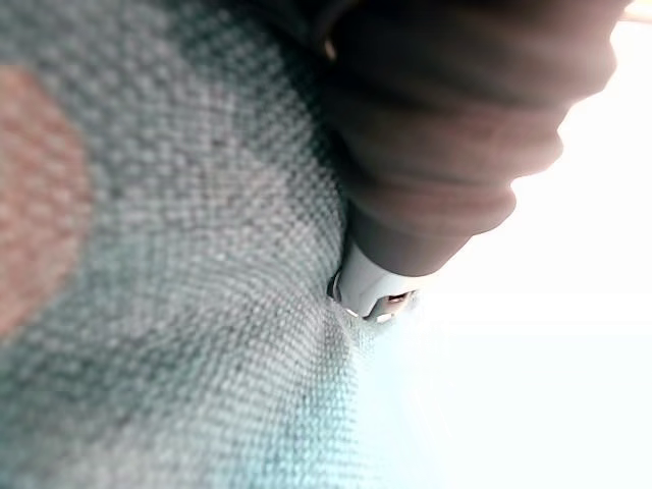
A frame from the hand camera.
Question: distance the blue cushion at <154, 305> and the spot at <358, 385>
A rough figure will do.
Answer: 8cm

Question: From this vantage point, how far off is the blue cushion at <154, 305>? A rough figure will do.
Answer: 7cm

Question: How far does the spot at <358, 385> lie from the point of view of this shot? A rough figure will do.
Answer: 11cm

